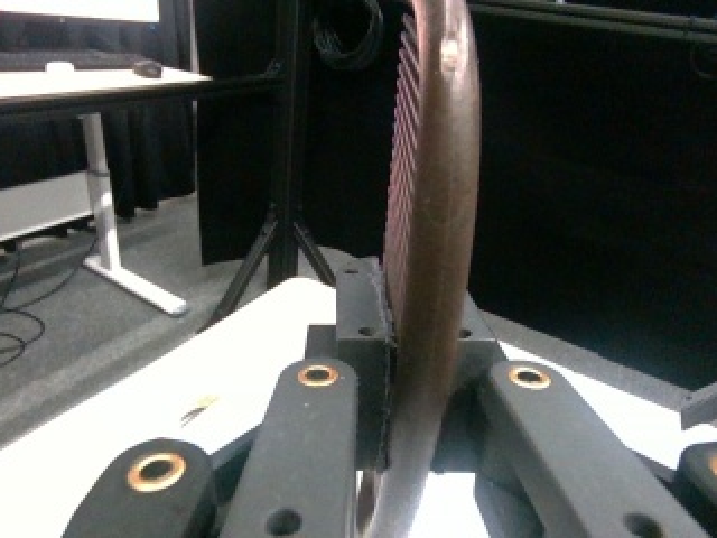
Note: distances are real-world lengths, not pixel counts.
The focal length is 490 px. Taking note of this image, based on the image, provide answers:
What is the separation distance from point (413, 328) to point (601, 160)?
4.106ft

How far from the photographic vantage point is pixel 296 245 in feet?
5.388

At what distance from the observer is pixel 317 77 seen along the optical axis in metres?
1.463

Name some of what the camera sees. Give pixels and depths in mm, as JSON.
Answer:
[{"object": "brown hairbrush", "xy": [431, 225], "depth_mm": 62}]

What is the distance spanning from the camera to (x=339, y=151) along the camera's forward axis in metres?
1.510

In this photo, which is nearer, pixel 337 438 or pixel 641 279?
pixel 337 438

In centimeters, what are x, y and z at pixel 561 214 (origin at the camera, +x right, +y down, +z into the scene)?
(51.6, -14.0, 124.7)

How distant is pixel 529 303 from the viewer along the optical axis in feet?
4.541

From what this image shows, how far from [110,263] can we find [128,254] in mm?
201

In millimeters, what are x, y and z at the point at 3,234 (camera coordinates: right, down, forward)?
(-1058, -103, 1416)

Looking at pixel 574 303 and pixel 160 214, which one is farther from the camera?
pixel 160 214

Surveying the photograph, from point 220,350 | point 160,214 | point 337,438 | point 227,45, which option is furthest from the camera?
point 160,214

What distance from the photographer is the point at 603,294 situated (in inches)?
49.84

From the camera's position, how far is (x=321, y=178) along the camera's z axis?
1.588 metres

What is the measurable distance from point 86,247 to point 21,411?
838mm

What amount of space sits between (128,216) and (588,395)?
207.4 centimetres

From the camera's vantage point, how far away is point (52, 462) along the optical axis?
1.182ft

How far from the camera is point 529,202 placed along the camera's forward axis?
1.277 metres
